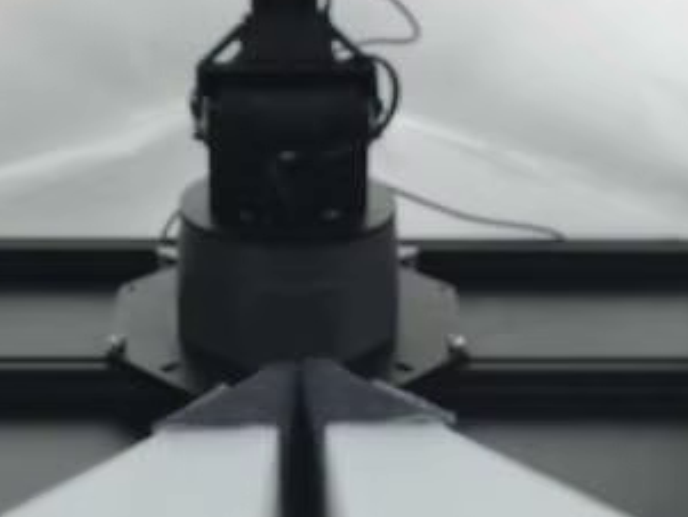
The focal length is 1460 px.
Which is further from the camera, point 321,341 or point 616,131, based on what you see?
point 616,131

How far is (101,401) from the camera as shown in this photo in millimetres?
789

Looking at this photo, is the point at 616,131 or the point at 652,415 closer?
the point at 652,415

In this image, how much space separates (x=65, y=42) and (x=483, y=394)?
0.417m

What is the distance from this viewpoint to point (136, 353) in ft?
2.595

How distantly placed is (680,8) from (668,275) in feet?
0.589

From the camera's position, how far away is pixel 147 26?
1042 millimetres

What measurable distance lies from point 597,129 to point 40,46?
0.392 m

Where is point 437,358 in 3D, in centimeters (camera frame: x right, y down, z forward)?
(5.1, 5.4, 79.0)

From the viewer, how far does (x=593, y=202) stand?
1020 millimetres

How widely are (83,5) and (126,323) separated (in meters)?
0.295

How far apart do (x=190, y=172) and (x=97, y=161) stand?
6.8 cm

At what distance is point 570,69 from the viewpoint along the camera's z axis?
3.340 ft

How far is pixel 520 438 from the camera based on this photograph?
760 mm

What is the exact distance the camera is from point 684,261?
939 millimetres

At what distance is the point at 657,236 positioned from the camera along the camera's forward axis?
98.6 cm

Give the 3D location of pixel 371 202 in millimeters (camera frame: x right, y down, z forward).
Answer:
(15, -31, 809)

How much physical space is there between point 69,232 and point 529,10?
34.8cm

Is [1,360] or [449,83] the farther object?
[449,83]

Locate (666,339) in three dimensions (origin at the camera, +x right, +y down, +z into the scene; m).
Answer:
(0.190, 0.048, 0.865)

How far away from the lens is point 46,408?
0.783 meters
